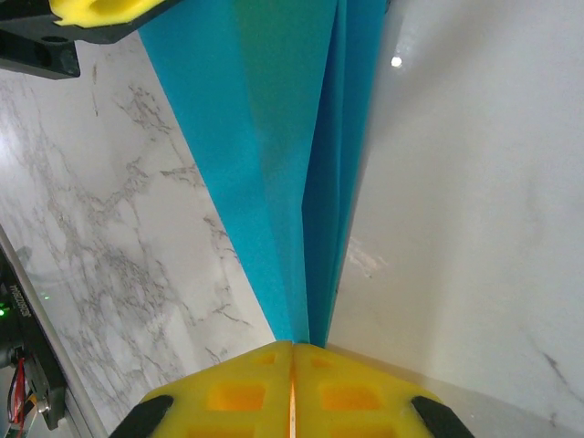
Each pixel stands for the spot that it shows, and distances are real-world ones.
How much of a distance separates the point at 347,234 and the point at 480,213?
1.10 inches

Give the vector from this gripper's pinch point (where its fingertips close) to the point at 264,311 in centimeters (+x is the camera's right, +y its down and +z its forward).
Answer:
(-0.8, -1.1, 0.9)

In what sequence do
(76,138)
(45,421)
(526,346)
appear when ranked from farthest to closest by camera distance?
(45,421) → (76,138) → (526,346)

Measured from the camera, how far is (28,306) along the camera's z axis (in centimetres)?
32.7

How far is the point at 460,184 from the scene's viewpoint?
63mm

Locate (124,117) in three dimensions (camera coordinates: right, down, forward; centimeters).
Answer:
(-6.6, -4.1, 14.1)

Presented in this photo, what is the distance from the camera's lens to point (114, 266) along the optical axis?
0.571 feet

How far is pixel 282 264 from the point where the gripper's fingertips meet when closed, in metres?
0.025

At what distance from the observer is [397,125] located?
0.069 m

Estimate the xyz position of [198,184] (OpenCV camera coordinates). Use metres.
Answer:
(-0.030, -0.012, 0.115)

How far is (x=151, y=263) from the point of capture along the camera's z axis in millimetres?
147

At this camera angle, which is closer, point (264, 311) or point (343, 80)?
point (343, 80)

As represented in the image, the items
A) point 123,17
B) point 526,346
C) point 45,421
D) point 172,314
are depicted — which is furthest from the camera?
point 45,421

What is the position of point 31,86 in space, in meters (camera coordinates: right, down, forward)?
(-0.156, -0.081, 0.213)

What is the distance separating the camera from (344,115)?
73 mm

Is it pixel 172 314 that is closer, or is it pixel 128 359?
pixel 172 314

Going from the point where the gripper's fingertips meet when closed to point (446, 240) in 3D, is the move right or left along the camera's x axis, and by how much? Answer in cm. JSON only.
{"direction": "right", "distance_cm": 2.8}

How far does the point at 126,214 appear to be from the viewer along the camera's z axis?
0.509 feet

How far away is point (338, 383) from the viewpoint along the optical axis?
0.070m

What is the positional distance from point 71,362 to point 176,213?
0.209 meters

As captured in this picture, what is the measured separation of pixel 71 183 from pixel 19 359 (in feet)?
0.758

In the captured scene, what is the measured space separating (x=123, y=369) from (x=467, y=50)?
20.7cm

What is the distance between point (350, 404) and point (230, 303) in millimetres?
55

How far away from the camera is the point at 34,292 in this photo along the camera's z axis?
12.15 inches

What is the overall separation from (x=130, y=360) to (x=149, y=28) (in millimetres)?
153

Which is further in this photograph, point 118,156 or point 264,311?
point 118,156

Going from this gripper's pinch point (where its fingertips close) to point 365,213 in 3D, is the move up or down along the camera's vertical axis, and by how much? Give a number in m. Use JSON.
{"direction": "up", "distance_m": 0.038}
